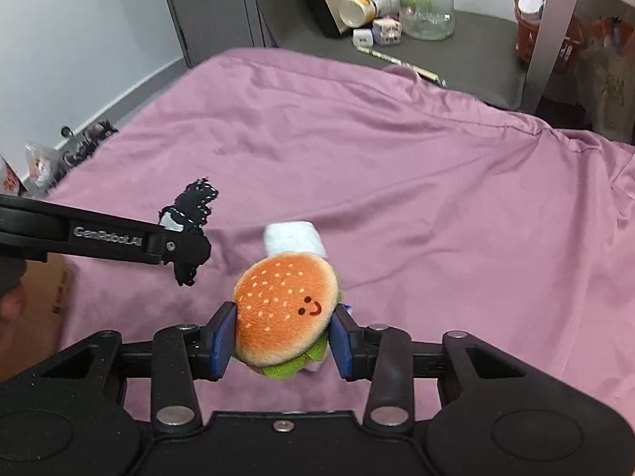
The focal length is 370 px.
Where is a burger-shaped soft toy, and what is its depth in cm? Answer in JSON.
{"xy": [287, 297], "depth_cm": 13.7}
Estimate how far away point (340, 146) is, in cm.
37.7
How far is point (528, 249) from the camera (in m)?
0.26
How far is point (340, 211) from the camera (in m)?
0.32
